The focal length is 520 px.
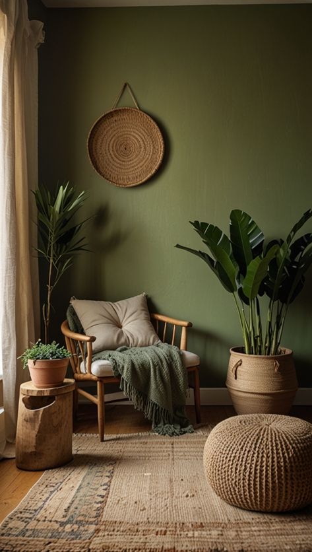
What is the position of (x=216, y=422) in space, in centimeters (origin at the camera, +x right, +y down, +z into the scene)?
(40, 96, 340)

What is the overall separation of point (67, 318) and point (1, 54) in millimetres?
1709

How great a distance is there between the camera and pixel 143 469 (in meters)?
2.62

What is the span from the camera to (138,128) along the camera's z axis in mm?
3885

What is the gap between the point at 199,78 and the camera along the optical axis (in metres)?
3.91

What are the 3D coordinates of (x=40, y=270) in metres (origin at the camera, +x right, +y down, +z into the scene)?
(-0.86, -0.04, 3.89)

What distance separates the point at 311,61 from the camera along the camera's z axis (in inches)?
153

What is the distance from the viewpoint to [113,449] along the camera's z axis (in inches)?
115

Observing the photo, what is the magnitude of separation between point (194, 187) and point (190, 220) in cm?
25

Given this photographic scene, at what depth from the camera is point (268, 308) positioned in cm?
376

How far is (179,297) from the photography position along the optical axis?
3.92 m

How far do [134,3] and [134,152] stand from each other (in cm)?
110

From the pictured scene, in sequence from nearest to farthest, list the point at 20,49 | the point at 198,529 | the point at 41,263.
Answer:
the point at 198,529 < the point at 20,49 < the point at 41,263

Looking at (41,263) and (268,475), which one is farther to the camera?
(41,263)

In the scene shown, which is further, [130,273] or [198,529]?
[130,273]

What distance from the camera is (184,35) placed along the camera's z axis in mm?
3912

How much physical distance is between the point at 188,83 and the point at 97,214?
1.20 meters

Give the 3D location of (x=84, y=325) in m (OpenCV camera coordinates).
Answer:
(-0.48, 0.33, 3.54)

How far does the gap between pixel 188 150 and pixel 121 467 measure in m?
2.34

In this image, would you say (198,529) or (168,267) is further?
(168,267)

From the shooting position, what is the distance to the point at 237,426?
7.38 feet

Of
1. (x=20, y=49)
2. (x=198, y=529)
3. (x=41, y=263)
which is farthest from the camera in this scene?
(x=41, y=263)

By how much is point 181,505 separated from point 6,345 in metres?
1.36
